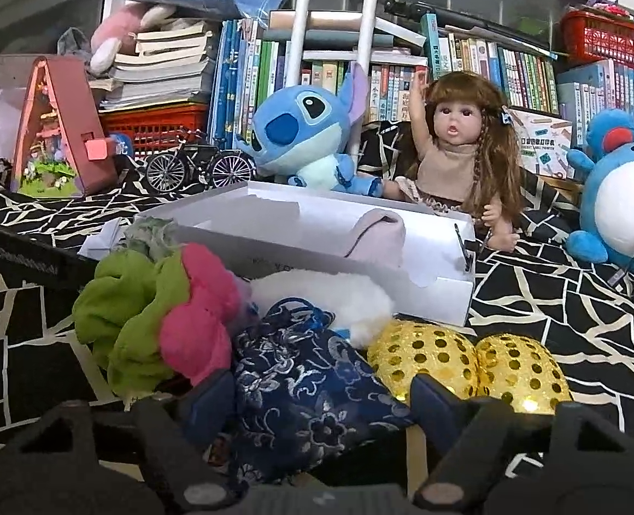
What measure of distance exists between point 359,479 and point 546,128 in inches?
23.74

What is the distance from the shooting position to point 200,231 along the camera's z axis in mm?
325

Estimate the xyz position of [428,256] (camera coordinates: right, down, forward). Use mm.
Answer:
(111, -1, 397)

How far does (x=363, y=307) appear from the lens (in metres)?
0.225

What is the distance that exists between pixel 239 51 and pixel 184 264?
550mm

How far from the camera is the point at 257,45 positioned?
606 mm

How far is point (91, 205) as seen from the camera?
51.2 cm

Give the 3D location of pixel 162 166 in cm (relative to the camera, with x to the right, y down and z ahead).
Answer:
(-24.9, -14.8, 61.3)

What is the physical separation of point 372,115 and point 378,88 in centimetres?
4.8

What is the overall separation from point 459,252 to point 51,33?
3.002 feet

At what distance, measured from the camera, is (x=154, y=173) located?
615 mm

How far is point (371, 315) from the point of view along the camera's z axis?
224 mm

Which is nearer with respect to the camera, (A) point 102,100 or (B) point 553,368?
(B) point 553,368

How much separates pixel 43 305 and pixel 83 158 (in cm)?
41.4

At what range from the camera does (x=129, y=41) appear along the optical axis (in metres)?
0.637

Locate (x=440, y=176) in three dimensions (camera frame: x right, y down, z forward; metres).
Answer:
(0.165, -0.110, 0.524)

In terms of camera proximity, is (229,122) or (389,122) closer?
(389,122)

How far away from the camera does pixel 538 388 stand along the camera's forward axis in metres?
0.162

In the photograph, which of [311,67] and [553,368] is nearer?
[553,368]

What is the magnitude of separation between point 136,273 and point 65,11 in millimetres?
892

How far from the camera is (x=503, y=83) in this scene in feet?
1.950
